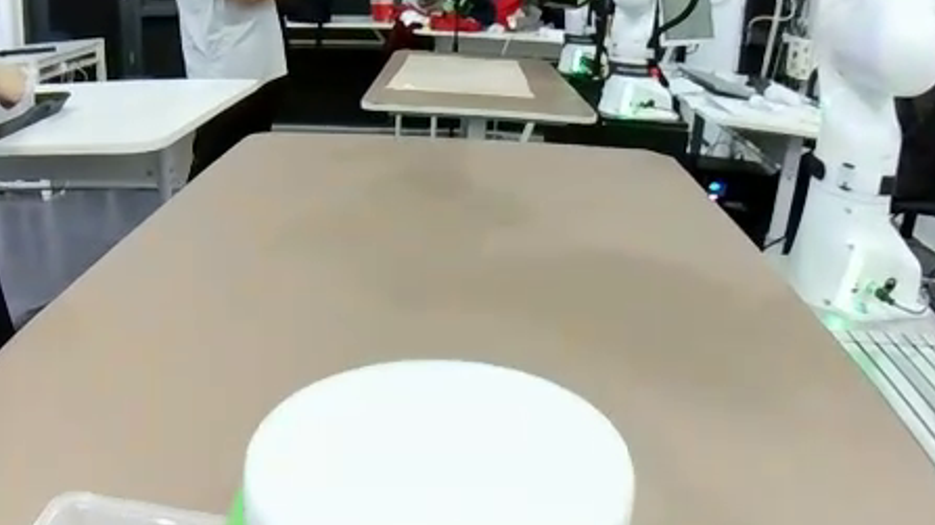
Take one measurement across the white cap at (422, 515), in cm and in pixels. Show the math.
Actual size ≈ 4.9 cm
Edges: (247, 515), (630, 515)
Size in the image = 630 - 247 = 383 px
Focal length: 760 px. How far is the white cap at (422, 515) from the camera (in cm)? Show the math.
Depth = focal length * actual size / size in the image = 760 * 4.9 / 383 = 9.7 cm
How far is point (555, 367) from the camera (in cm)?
46.8
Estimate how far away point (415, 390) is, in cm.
11.2
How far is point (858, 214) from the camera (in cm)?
81.1
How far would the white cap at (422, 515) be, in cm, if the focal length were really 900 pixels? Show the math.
Depth = focal length * actual size / size in the image = 900 * 4.9 / 383 = 11.5 cm
